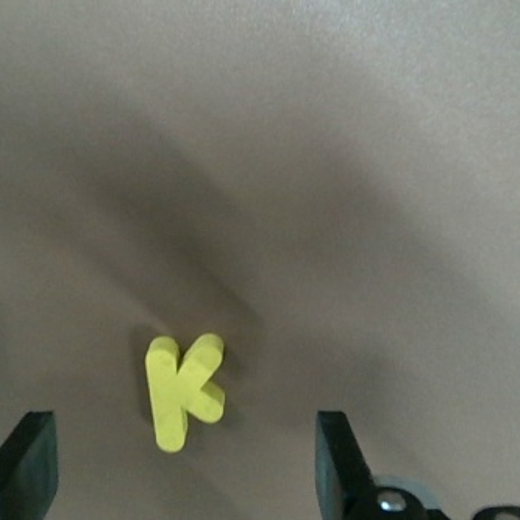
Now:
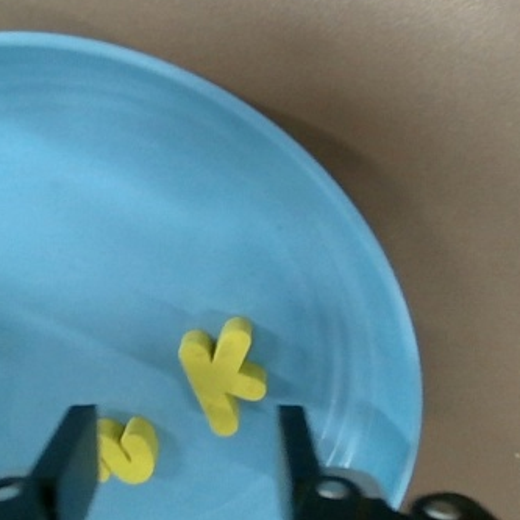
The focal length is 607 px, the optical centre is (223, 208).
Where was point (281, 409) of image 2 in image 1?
on the gripper
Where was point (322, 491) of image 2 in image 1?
on the gripper
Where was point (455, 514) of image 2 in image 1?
on the gripper
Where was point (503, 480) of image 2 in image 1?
out of view
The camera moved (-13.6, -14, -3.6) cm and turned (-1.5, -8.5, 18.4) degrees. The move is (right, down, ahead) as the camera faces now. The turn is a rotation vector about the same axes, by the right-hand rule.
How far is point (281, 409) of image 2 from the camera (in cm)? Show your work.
In image 1: it moves with the camera, so can't triangulate
Depth by eye: about 15.4 cm
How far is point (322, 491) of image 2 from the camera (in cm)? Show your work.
In image 1: it moves with the camera, so can't triangulate
Depth by eye: about 11.5 cm
